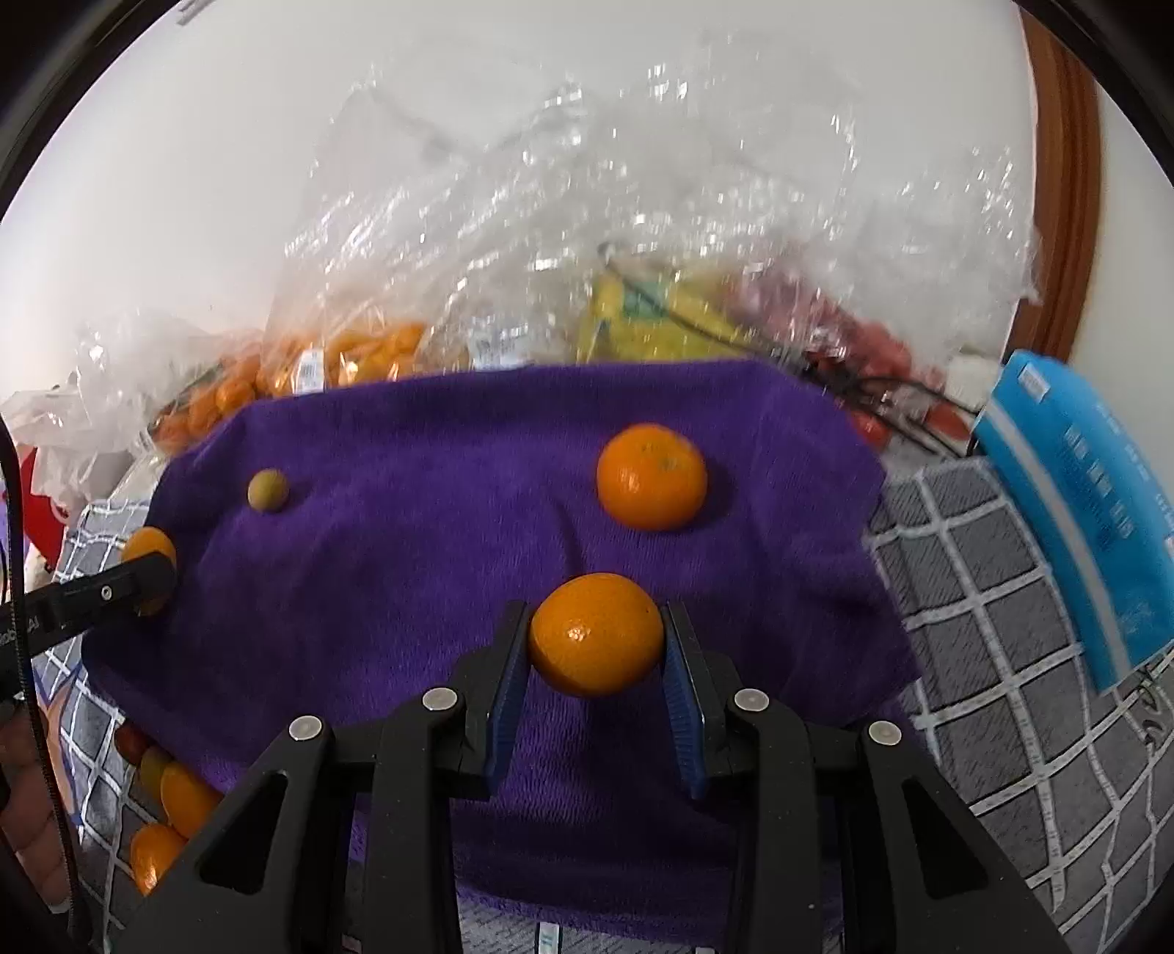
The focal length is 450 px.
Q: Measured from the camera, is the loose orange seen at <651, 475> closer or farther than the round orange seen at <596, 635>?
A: farther
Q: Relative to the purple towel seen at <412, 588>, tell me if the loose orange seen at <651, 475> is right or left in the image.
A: right
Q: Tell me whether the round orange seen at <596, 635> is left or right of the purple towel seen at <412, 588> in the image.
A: right
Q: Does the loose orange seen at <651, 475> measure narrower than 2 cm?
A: no
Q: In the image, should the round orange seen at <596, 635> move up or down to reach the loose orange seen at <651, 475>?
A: up
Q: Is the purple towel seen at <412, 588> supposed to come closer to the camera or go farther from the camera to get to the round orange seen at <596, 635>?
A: closer
